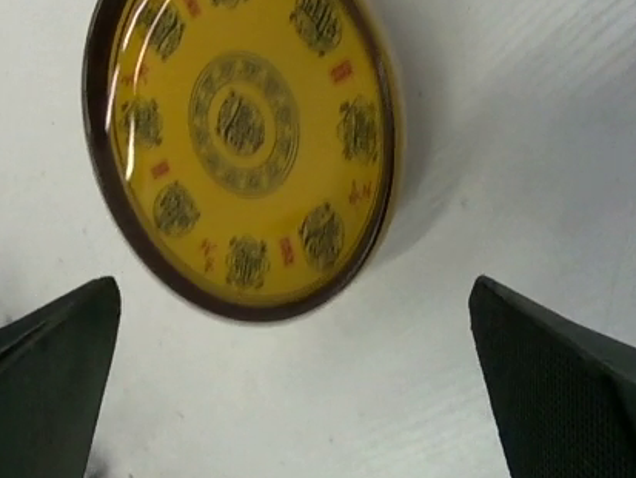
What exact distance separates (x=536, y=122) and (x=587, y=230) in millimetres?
38

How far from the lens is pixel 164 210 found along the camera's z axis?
26.6cm

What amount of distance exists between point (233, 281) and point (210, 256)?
1.6cm

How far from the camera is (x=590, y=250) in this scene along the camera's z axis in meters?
0.197

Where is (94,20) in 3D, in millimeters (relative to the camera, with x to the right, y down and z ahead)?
(-94, -92, 247)

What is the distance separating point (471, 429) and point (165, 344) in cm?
15.8

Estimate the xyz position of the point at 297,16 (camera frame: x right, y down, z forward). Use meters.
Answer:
(-0.007, -0.077, 0.207)

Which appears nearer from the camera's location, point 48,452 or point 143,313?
point 48,452

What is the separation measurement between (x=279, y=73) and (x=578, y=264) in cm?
12.2

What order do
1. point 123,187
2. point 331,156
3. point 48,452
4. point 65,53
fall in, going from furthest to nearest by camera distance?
point 65,53
point 123,187
point 331,156
point 48,452

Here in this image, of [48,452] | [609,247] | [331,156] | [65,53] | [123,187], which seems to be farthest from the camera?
[65,53]

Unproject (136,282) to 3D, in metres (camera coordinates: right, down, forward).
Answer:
(-0.094, 0.023, 0.311)

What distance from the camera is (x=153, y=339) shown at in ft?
1.038

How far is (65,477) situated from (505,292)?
101 mm

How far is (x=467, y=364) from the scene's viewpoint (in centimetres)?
23.0

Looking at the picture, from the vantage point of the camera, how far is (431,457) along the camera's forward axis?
9.81 inches

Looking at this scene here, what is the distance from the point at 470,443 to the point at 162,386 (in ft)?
0.540

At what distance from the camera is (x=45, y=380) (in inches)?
4.17

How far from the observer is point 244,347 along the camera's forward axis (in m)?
0.285

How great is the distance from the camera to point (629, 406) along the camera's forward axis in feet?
0.269

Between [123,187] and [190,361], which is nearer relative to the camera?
[123,187]

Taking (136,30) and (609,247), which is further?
(136,30)

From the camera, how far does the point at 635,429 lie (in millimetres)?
80
